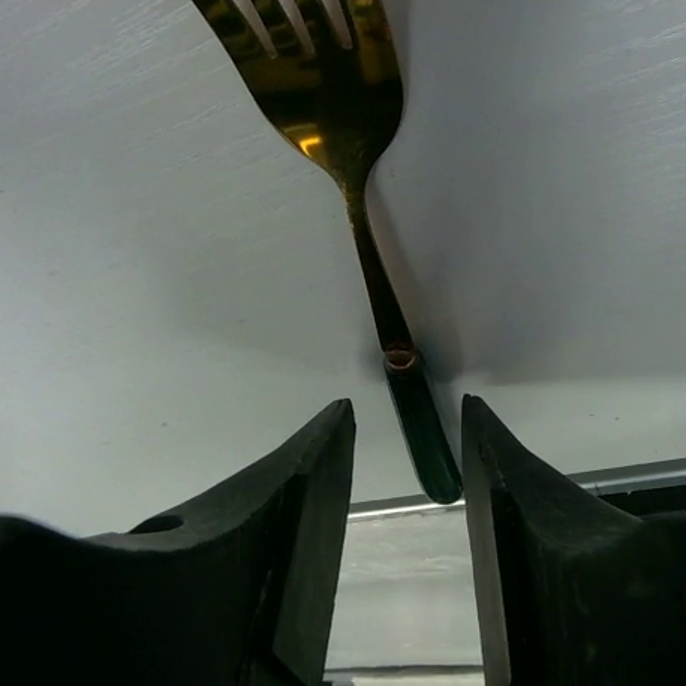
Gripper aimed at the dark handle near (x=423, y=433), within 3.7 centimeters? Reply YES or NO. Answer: YES
